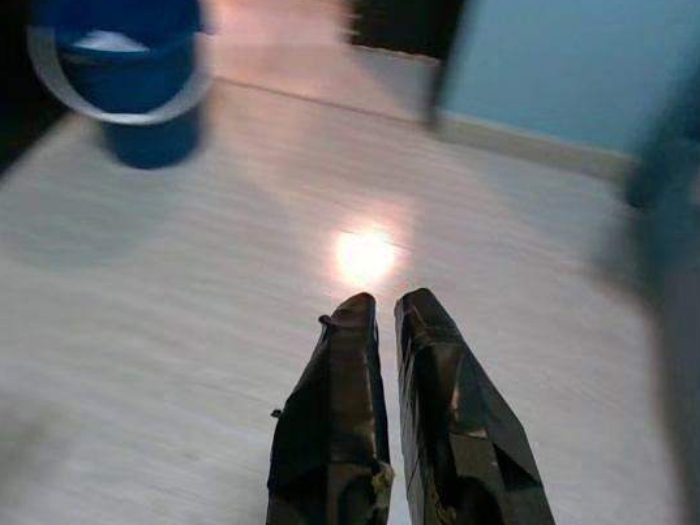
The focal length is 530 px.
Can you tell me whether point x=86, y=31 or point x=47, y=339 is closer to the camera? point x=47, y=339
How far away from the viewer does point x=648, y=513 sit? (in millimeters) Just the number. 793
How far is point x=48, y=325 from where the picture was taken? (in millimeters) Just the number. 865
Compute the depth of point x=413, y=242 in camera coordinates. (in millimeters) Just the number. 1042
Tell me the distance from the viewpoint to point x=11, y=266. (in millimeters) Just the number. 918
